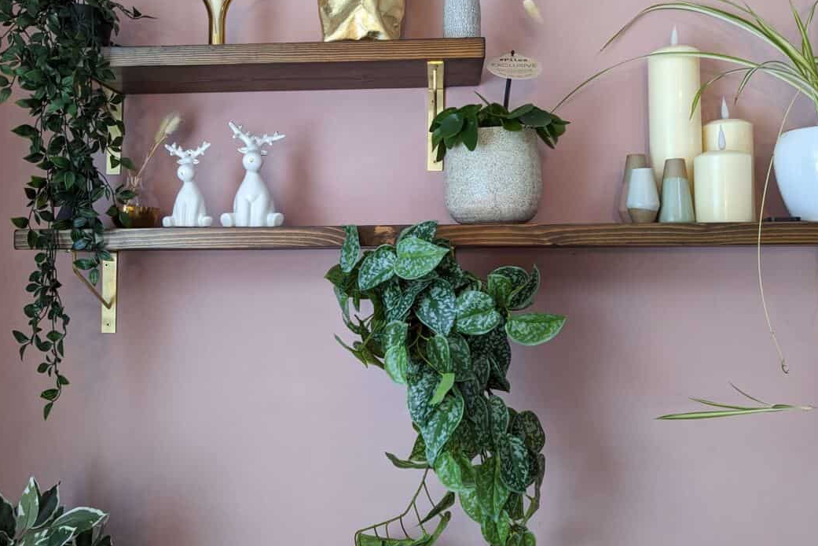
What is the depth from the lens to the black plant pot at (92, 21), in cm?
132.9
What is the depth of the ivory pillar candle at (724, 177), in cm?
126.4
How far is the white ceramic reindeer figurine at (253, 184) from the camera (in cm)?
135.0
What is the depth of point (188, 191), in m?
1.36
